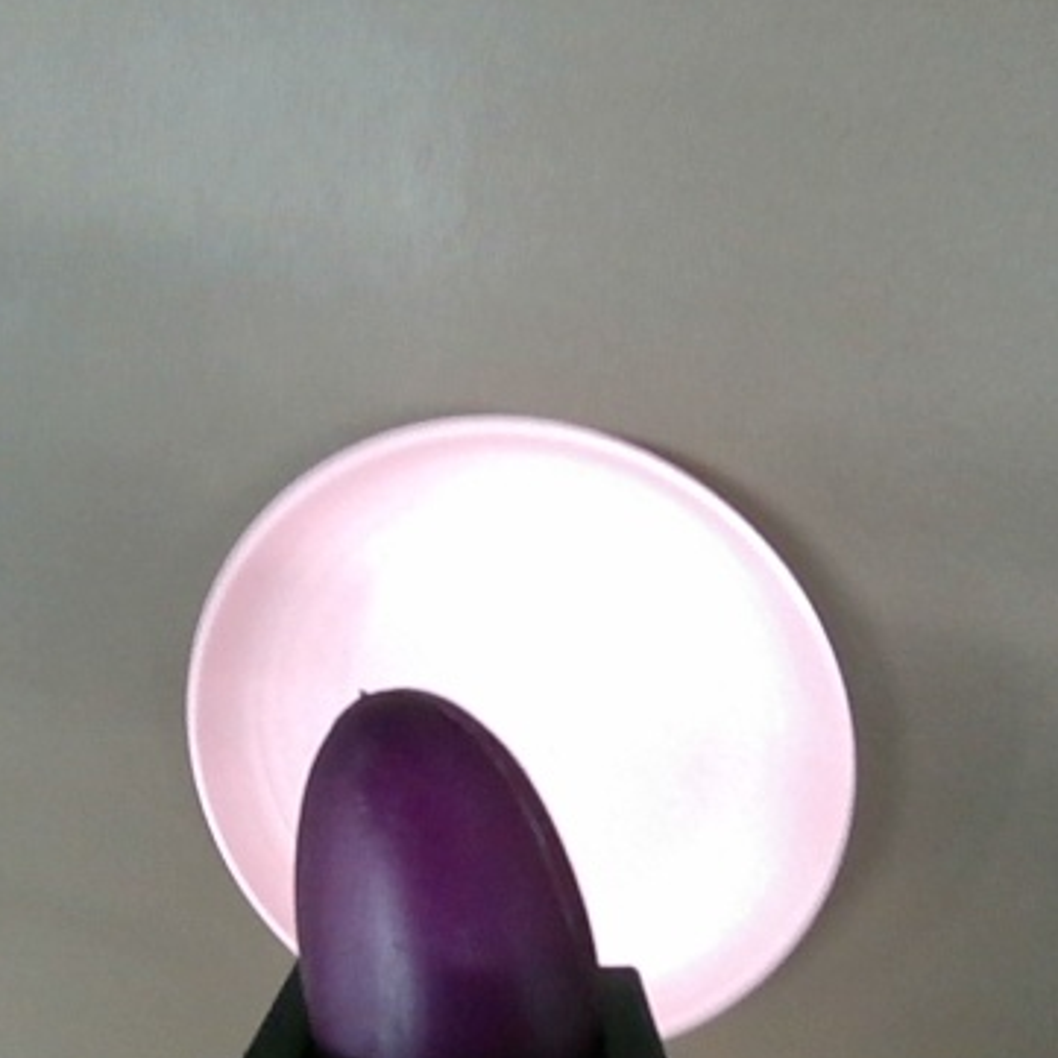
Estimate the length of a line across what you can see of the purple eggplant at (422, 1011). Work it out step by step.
Physical size ≈ 3.4 cm
Opposite edges: (308, 1016), (598, 1005)
Size in the image = √((598 - 308)² + (1016 - 1005)²) = 290 px
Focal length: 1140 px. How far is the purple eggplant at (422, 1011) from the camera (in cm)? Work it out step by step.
Distance from the camera = focal length × physical size / size in the image = 1140 × 3.4 / 290 = 13.4 cm
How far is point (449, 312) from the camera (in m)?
0.324
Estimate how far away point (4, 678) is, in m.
0.390
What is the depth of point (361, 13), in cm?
30.7
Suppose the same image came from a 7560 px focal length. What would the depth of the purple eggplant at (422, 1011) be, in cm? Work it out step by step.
Distance from the camera = focal length × physical size / size in the image = 7560 × 3.4 / 290 = 88.6 cm
